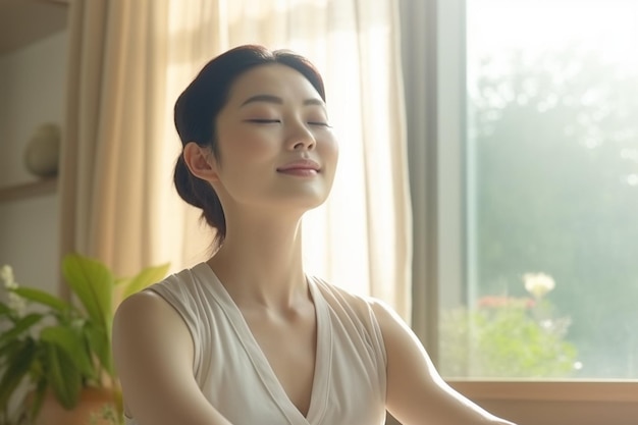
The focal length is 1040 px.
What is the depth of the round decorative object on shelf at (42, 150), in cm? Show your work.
Edge pixels: (45, 123), (42, 177)
True size ~ 18.5 cm
Apparent size = sqrt((45 - 42)**2 + (177 - 123)**2) = 54 px
Distance from the camera = focal length * true size / apparent size = 1040 * 18.5 / 54 = 356.3 cm
